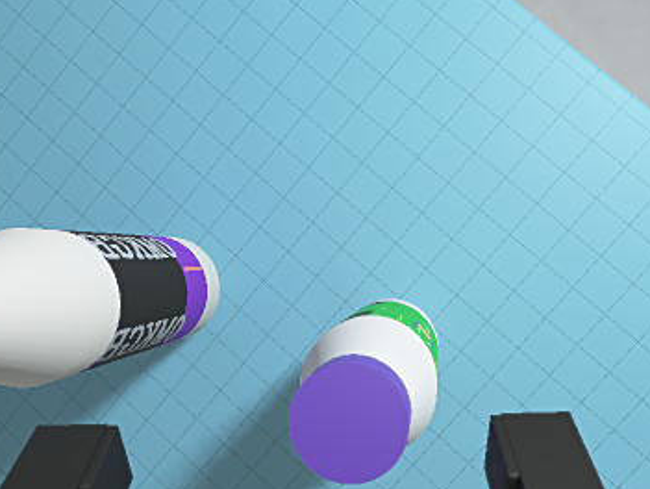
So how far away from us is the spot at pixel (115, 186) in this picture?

Close to 30cm.

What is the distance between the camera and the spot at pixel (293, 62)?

The camera is 28cm from the spot at pixel (293, 62).

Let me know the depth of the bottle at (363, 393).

I'd say 15cm.

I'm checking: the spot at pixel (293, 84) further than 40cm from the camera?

Nope.

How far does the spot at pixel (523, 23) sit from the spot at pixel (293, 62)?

It's about 10cm.

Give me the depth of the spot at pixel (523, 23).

26cm, roughly.

